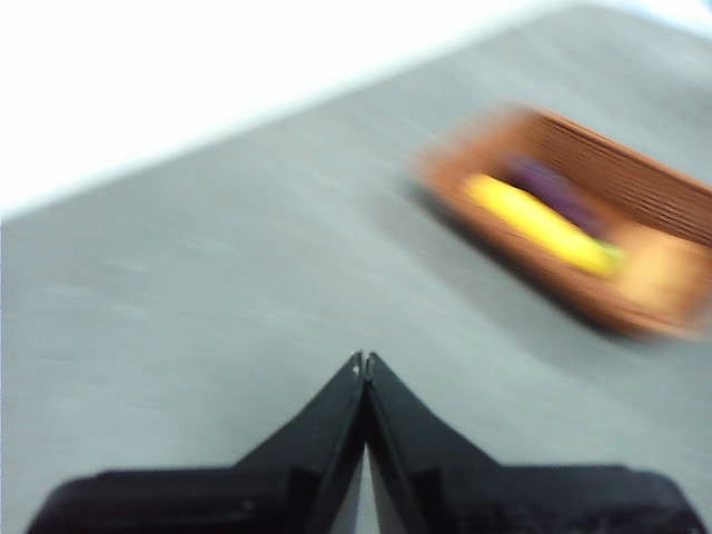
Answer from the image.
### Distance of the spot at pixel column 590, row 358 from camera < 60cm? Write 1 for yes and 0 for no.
1

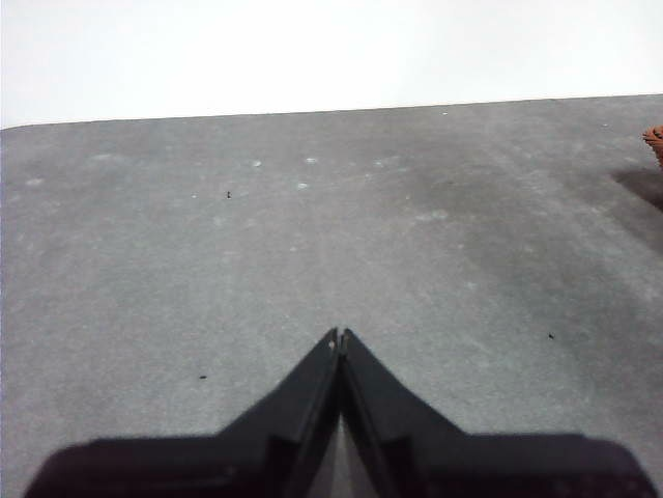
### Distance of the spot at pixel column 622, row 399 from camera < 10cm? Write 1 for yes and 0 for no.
0

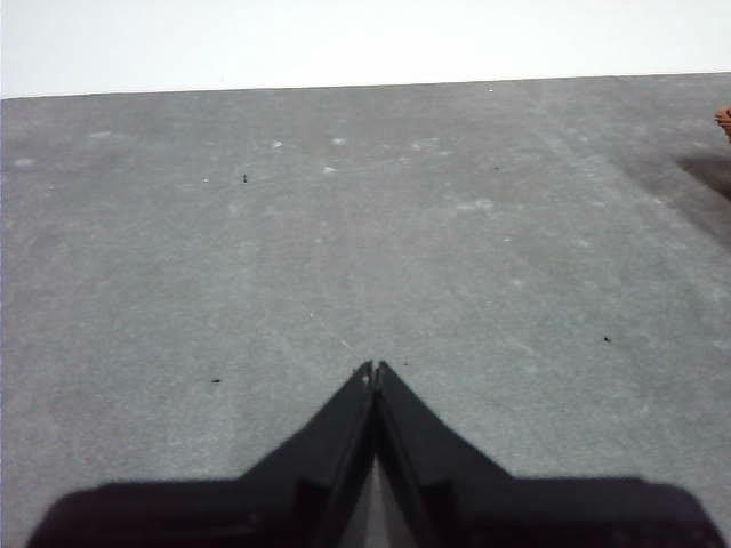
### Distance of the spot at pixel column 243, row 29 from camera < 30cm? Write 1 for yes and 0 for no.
0

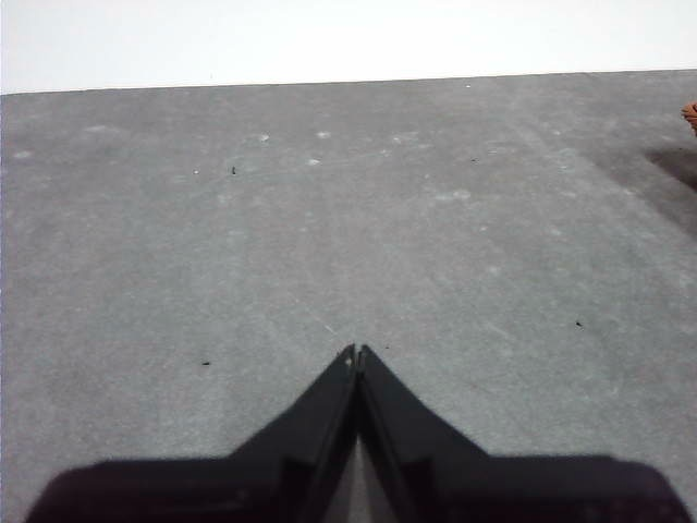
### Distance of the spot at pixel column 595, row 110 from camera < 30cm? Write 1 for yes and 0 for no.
0

